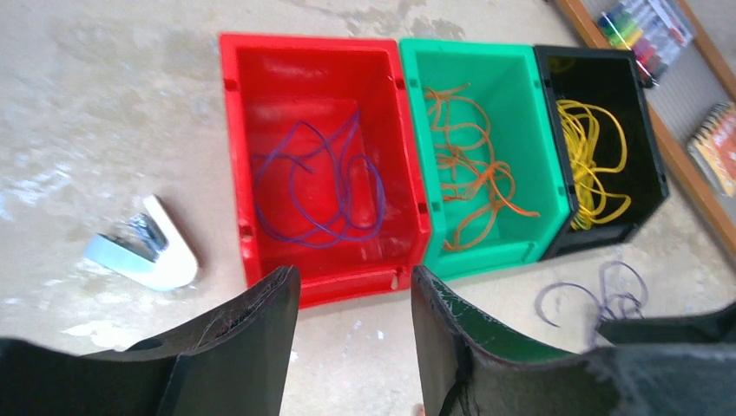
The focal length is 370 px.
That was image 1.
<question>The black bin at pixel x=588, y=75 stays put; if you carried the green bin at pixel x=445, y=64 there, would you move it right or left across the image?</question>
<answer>Right</answer>
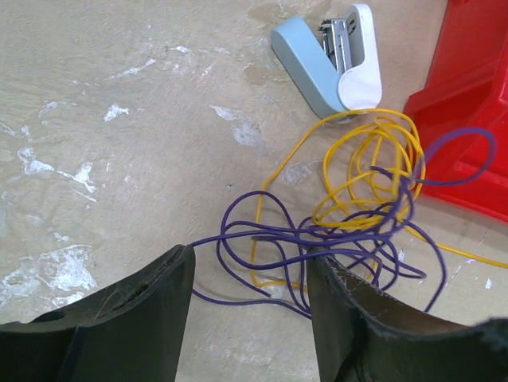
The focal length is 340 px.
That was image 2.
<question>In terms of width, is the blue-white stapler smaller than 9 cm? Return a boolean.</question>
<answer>True</answer>
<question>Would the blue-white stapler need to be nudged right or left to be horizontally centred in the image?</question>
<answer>Left</answer>
